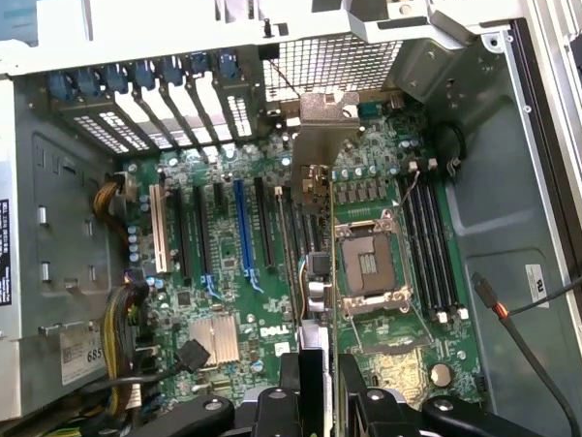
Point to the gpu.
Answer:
(316, 271)

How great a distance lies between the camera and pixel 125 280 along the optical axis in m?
0.341

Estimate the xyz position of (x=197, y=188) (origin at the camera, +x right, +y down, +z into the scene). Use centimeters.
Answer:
(-9.4, -3.0, 38.0)

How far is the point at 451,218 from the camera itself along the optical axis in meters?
0.382

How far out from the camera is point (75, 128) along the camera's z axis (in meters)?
0.313

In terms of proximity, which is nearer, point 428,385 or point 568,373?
point 568,373

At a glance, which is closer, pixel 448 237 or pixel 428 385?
pixel 428 385

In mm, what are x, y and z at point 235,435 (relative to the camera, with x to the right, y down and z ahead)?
(-13, 52, 90)

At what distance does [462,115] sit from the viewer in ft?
1.110

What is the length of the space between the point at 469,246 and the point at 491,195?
69 mm

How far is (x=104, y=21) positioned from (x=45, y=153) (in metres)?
0.245

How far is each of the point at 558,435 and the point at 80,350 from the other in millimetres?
344

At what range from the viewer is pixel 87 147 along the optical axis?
1.106ft

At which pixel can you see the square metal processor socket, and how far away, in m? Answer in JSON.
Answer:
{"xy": [367, 266], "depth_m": 0.374}

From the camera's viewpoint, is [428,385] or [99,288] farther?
[428,385]

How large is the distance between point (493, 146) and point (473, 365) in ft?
0.684

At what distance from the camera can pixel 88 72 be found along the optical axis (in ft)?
0.880

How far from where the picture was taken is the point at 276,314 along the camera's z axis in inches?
14.43

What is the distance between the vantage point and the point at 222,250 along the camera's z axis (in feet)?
1.235
